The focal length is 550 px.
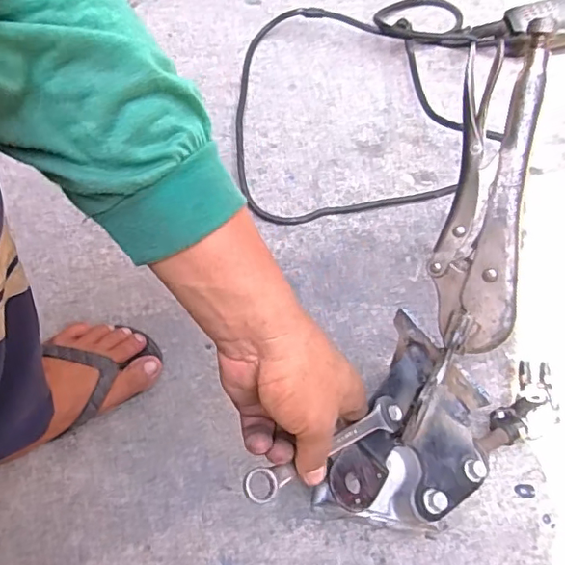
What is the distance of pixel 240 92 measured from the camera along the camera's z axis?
767 mm

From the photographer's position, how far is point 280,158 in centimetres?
72.2

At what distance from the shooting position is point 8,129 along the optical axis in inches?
9.81

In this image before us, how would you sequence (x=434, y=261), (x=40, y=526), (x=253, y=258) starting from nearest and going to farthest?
(x=253, y=258) → (x=434, y=261) → (x=40, y=526)

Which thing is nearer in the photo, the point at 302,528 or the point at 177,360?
the point at 302,528

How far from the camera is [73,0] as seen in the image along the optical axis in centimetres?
23.9

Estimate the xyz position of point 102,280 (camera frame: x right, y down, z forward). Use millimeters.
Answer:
(-211, -3, 628)

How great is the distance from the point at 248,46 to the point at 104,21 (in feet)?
1.968

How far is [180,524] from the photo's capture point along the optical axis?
0.520m

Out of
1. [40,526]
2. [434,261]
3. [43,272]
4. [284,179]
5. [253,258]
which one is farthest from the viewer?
[284,179]

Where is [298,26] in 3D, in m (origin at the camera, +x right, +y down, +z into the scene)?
(0.022, -0.374, 0.821)

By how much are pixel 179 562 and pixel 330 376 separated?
1.016ft

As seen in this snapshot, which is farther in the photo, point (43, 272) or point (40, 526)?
point (43, 272)

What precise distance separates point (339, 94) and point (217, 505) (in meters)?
0.555

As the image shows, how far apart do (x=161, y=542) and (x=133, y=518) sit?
3.6 centimetres

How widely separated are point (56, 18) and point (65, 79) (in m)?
0.025

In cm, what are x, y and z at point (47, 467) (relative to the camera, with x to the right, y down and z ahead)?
(-24.0, 18.9, 53.8)

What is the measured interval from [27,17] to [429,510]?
42.2cm

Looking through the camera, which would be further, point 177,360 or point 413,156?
point 413,156

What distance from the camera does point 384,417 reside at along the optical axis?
1.427 ft

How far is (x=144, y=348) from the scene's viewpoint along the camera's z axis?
0.571m

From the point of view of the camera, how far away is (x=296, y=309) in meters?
0.310

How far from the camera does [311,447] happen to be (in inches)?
13.16
